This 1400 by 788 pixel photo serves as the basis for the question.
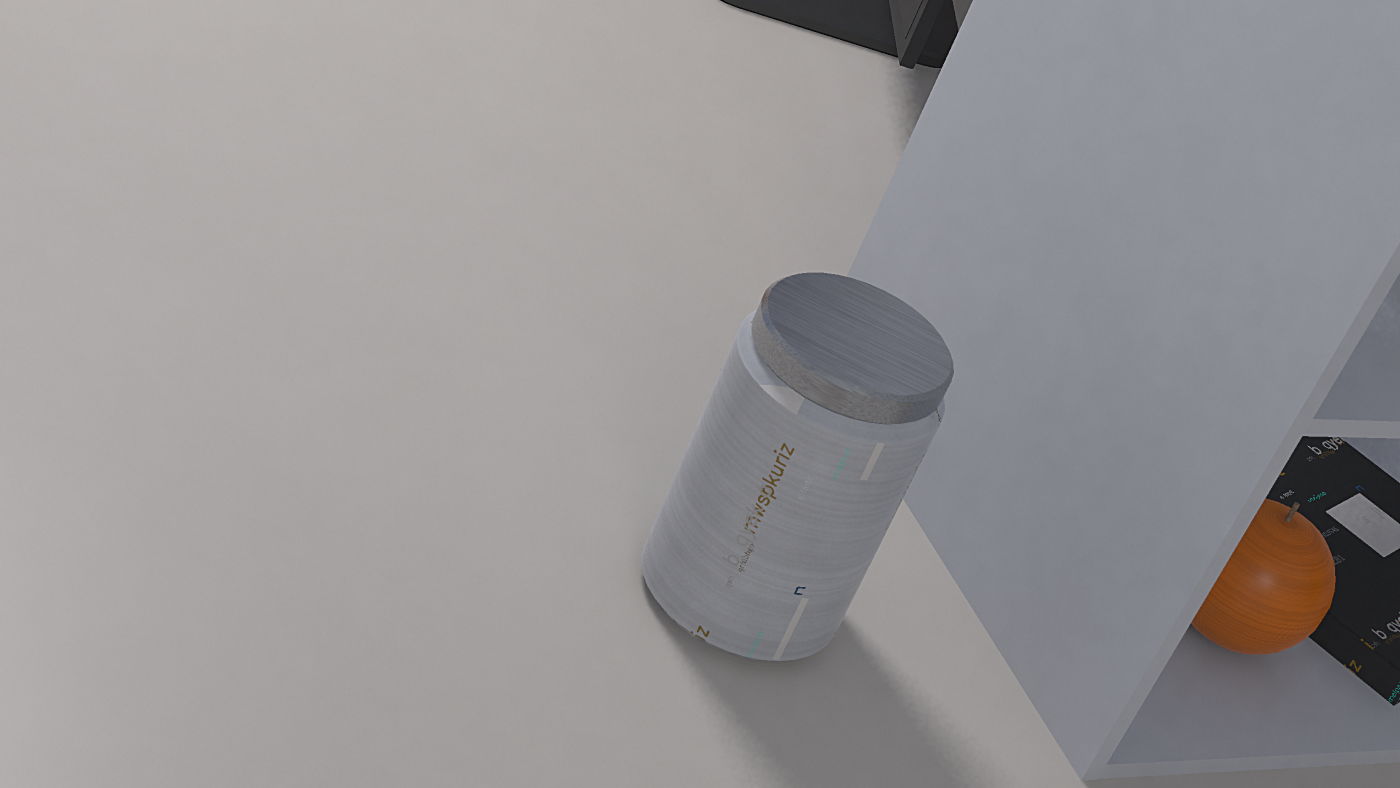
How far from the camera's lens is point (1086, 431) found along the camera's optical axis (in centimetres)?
113.6

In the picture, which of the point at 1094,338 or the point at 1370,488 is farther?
the point at 1370,488

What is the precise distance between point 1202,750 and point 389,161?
0.488 meters

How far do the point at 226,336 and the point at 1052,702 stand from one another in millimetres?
390

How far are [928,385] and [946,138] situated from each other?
20.7cm

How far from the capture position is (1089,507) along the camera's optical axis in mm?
1133

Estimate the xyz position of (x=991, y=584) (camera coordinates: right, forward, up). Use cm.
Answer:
(12.9, 119.2, -8.4)

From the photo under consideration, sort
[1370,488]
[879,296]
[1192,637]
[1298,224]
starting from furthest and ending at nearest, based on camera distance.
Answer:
[1370,488] > [1192,637] > [879,296] > [1298,224]

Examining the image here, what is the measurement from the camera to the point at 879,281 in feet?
4.186

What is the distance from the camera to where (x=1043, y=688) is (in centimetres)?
115.7

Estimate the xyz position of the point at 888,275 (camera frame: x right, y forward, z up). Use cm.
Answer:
(8.9, 126.9, 5.6)

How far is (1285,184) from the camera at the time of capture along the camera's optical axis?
103.3cm

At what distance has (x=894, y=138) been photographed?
5.056 ft

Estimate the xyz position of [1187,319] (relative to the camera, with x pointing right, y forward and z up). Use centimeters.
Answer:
(19.5, 108.1, 3.0)

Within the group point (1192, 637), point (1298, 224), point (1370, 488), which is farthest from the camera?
point (1370, 488)

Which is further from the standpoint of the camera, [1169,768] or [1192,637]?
[1192,637]

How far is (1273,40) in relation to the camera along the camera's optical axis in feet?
3.417

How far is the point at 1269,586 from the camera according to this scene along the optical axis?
1189mm

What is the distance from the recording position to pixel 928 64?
162.8 cm

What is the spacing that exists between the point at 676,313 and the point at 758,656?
0.252 meters

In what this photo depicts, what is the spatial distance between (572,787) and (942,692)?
7.78 inches

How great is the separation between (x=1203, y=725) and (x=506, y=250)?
401 millimetres
